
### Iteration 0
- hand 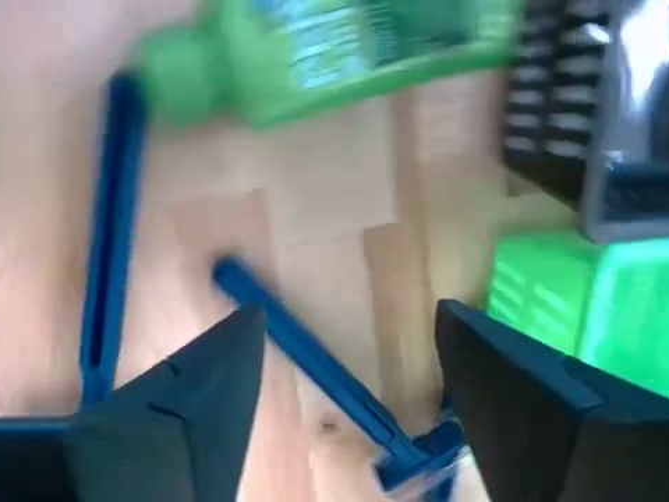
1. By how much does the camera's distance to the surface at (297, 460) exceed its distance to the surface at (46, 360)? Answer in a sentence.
Taking the surface at (46, 360) as the reference, the surface at (297, 460) is farther away by 0.041 meters.

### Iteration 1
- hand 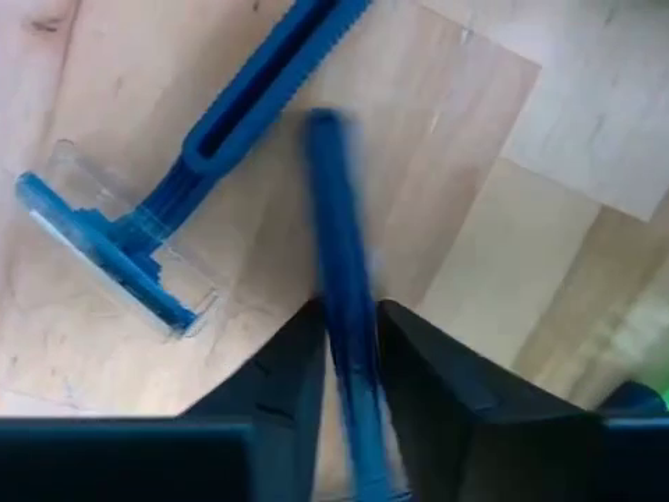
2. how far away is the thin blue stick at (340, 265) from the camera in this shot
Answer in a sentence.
The z-distance from the camera to the thin blue stick at (340, 265) is 0.094 meters.
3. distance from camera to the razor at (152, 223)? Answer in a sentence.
The range from the camera to the razor at (152, 223) is 0.089 meters.
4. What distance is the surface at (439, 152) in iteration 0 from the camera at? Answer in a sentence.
The distance between the lens and the surface at (439, 152) in iteration 0 is 0.154 meters.
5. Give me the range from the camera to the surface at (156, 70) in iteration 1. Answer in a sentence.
The picture puts the surface at (156, 70) in iteration 1 at a depth of 0.085 meters.

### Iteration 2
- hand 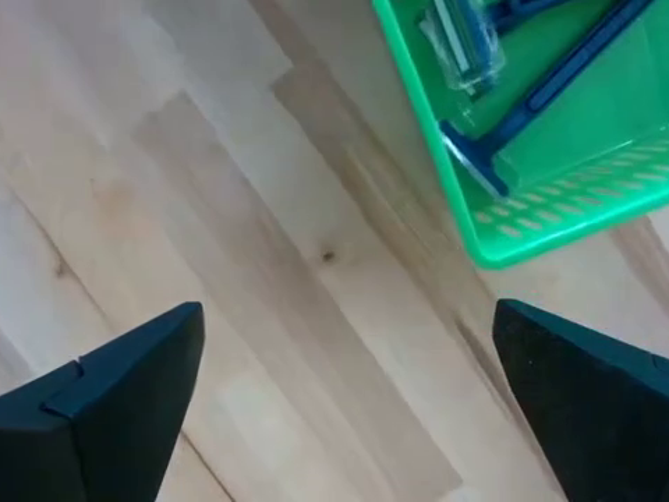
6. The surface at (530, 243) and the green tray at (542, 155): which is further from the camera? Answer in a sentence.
When the surface at (530, 243) and the green tray at (542, 155) are compared by camera distance, the farther is the green tray at (542, 155).

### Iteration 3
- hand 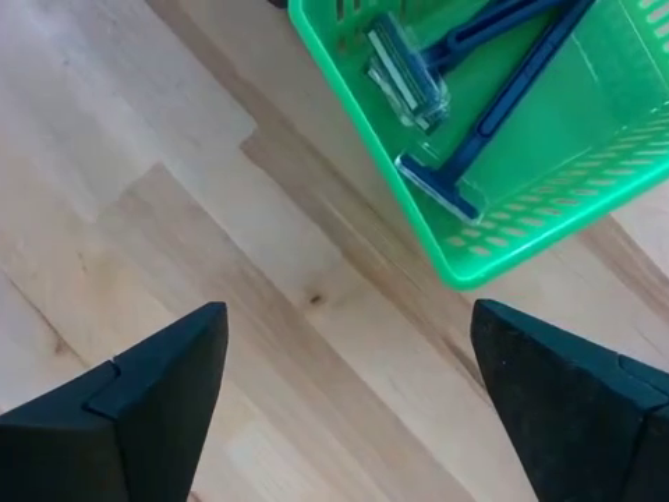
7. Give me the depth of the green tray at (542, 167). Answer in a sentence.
The camera sees the green tray at (542, 167) at a depth of 0.204 meters.
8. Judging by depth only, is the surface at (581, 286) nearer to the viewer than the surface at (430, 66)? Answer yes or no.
No.
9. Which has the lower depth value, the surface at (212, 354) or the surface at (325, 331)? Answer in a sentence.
Of the two, the surface at (212, 354) and the surface at (325, 331), the one nearest the camera is the surface at (212, 354).
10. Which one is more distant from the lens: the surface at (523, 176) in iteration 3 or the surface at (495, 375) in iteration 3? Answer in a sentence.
Of the surface at (523, 176) in iteration 3 and the surface at (495, 375) in iteration 3, the more distant from the viewpoint is the surface at (523, 176) in iteration 3.
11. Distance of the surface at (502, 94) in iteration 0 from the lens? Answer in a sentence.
The camera sees the surface at (502, 94) in iteration 0 at a depth of 0.155 meters.
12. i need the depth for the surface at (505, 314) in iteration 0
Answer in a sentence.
The camera's distance to the surface at (505, 314) in iteration 0 comes out to 0.169 meters.
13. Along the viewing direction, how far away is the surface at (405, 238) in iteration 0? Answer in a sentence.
Measured from the camera, the surface at (405, 238) in iteration 0 is 0.161 meters away.
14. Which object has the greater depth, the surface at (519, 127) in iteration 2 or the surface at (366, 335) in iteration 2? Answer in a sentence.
Of the surface at (519, 127) in iteration 2 and the surface at (366, 335) in iteration 2, the one farther from the camera is the surface at (366, 335) in iteration 2.
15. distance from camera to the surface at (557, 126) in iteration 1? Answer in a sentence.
The camera's distance to the surface at (557, 126) in iteration 1 comes out to 0.098 meters.
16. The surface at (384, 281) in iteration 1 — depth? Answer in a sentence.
The estimated depth of the surface at (384, 281) in iteration 1 from the camera is 0.107 meters.
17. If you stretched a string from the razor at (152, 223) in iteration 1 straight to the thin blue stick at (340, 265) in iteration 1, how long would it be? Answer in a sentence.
The Euclidean distance from the razor at (152, 223) in iteration 1 to the thin blue stick at (340, 265) in iteration 1 measures 0.039 meters.
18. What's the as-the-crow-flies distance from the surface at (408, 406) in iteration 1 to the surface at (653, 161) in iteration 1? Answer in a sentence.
A string stretched from the surface at (408, 406) in iteration 1 to the surface at (653, 161) in iteration 1 would measure 0.079 meters.
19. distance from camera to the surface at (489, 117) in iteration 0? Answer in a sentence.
The range from the camera to the surface at (489, 117) in iteration 0 is 0.156 meters.
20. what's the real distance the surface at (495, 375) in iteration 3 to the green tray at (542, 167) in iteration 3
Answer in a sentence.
The distance of the surface at (495, 375) in iteration 3 from the green tray at (542, 167) in iteration 3 is about 0.139 meters.
